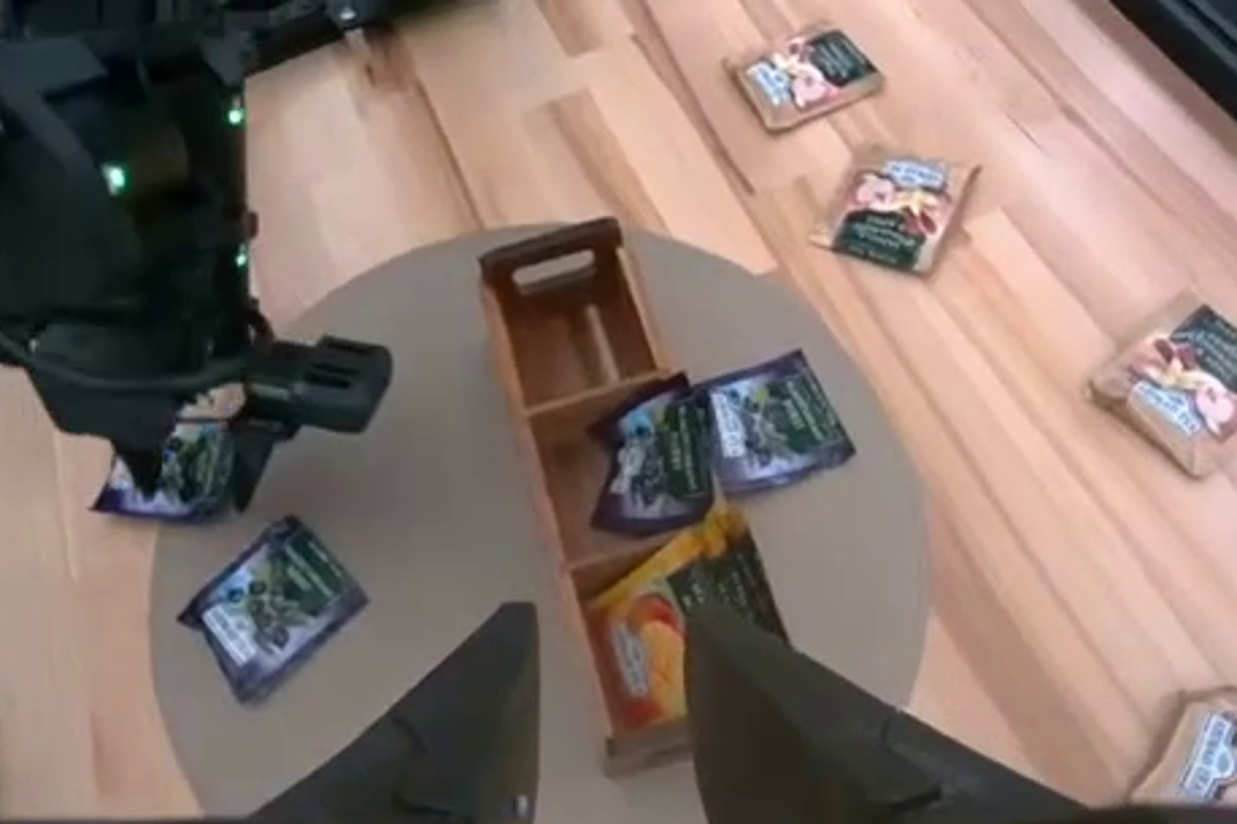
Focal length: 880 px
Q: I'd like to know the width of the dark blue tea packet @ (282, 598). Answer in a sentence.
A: The dark blue tea packet @ (282, 598) is approximately 7.2 cm in width.
